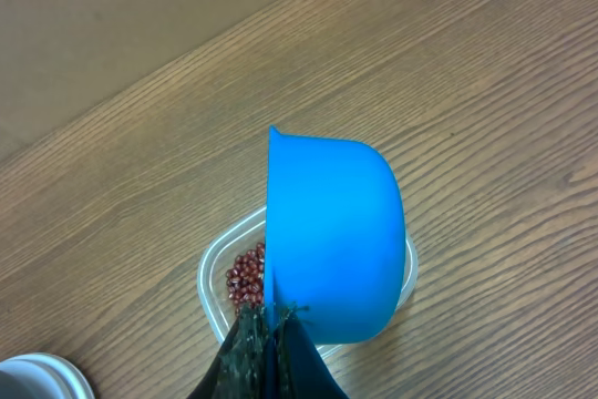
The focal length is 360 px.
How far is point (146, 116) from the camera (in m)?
0.443
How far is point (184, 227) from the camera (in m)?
0.379
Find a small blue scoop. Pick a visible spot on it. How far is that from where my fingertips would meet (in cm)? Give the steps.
Where the fingertips would meet: at (276, 329), depth ≈ 9.5 cm
Small blue scoop: at (336, 227), depth ≈ 9.7 cm
Forward = object depth - fingertip depth = 9.7 - 9.5 = 0.2 cm
Right of the fingertips ≈ 1.6 cm
Down from the fingertips ≈ -2.7 cm
Straight-line distance = sqrt(forward^2 + right^2 + down^2) = sqrt(0.2^2 + 1.6^2 + (-2.7)^2) = 3.1 cm
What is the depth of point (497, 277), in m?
0.304
